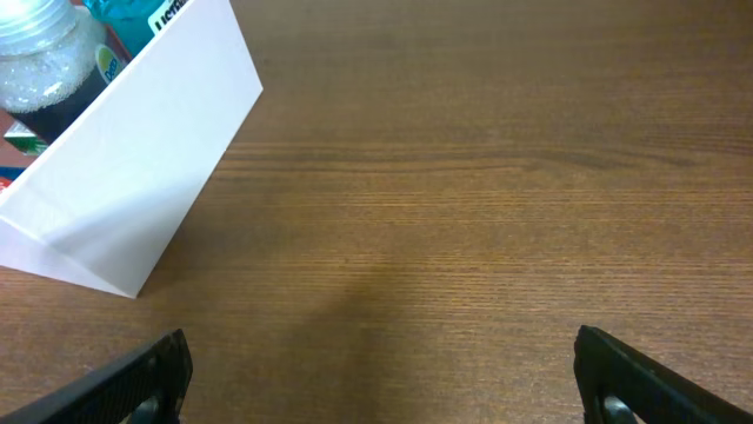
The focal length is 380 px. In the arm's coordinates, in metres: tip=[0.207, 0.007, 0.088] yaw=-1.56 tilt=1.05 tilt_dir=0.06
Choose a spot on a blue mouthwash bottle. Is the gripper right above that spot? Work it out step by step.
Blue mouthwash bottle: at (137, 18)
Where the gripper would land: (391, 410)
Gap right in the image ≈ -0.128 m
Gap up in the image ≈ 0.173 m
Image right, in the arm's axes = (cos(yaw), sin(yaw)) = (cos(-1.56), sin(-1.56)) = (0.011, -1.000)
Image up, in the arm's axes = (-sin(yaw), cos(yaw)) = (1.000, 0.011)
Move = gap right × image right + gap up × image up = -0.128 × (0.011, -1.000) + 0.173 × (1.000, 0.011) = (0.172, 0.130) m
Goal = tip + move = (0.207, 0.007) + (0.172, 0.130) = (0.379, 0.137) m
Length of the move = √(0.172² + 0.130²) = 0.216 m
Lined up (within 0.02 m)? 0.216 ≥ 0.02, so no
